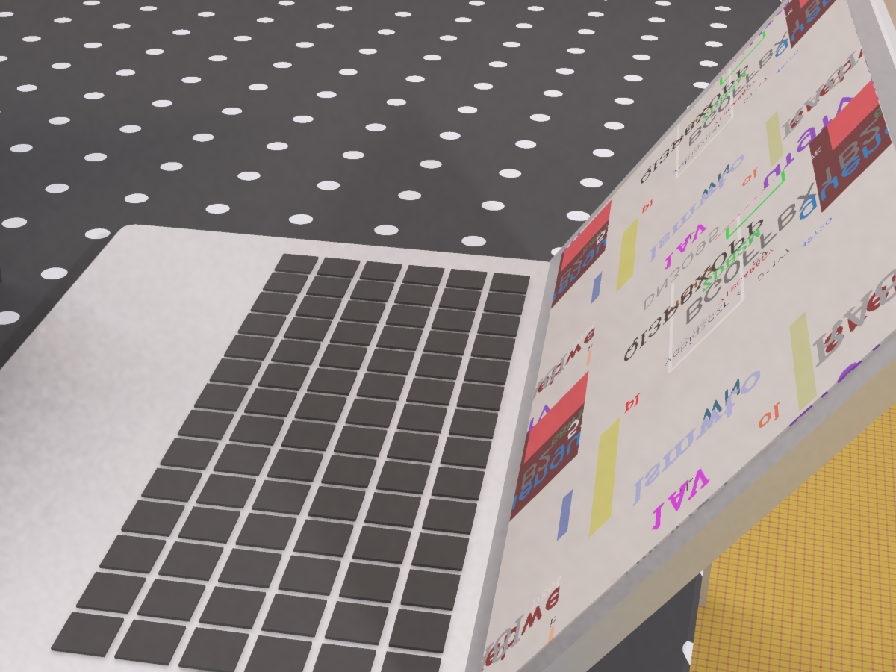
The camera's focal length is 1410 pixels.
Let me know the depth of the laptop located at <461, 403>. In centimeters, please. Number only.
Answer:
52.5
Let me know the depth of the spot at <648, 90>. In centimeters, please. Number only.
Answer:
87.2
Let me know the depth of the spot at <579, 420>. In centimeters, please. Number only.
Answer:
45.2
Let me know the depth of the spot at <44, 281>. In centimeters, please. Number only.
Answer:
63.0
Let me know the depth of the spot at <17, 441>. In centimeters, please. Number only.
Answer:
49.8
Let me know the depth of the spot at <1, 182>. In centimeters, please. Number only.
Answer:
72.5
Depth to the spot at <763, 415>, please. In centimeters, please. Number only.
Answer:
33.5
